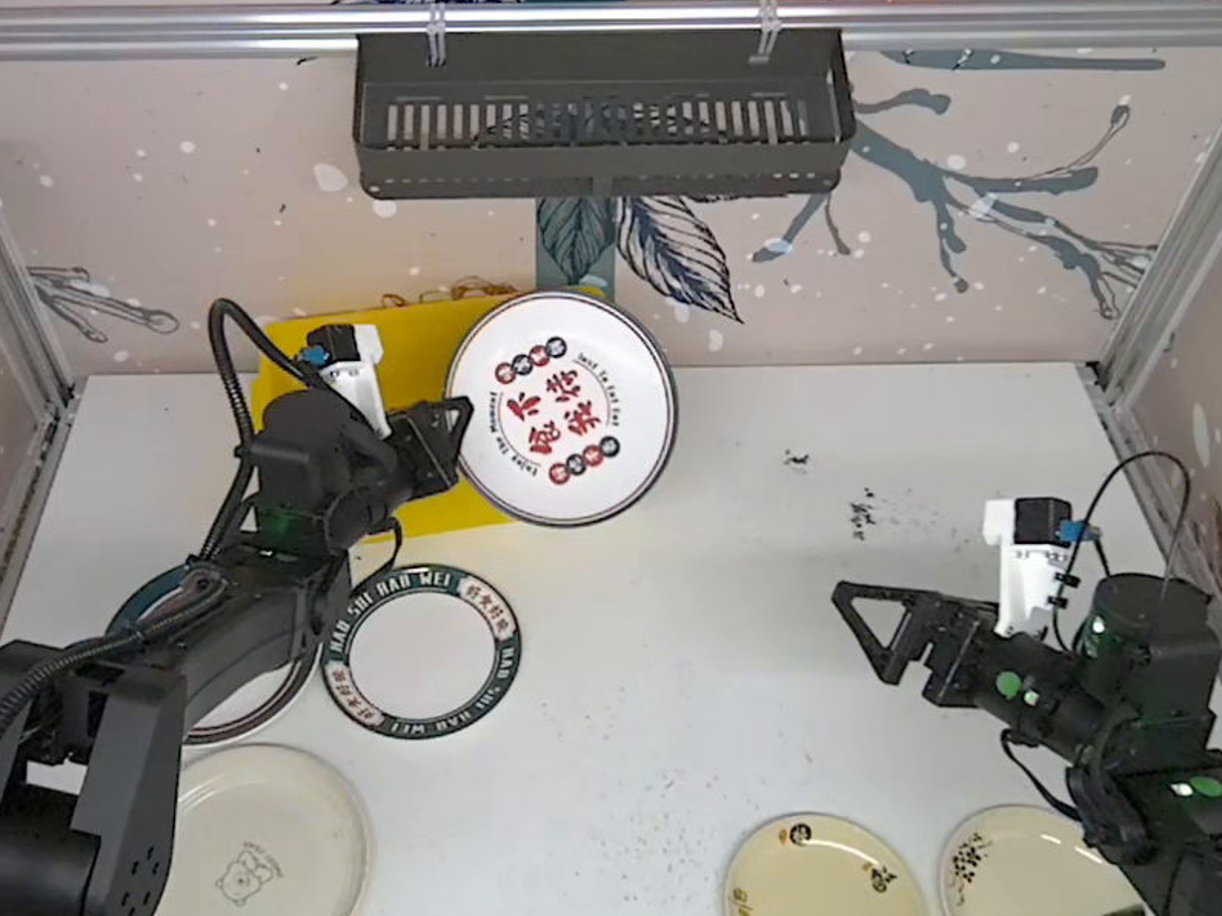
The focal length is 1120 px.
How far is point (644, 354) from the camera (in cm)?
95.4
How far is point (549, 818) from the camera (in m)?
0.921
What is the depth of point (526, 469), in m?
0.934
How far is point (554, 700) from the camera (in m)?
0.991
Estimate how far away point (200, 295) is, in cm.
122.3
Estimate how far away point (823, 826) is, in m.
0.898
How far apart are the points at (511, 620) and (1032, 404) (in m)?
0.650
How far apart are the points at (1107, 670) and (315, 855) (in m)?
0.594
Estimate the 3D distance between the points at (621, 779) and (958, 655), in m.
0.332
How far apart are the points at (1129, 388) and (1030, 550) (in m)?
0.673
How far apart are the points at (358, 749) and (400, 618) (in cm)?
13.3
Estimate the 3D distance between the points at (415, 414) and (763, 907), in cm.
46.5
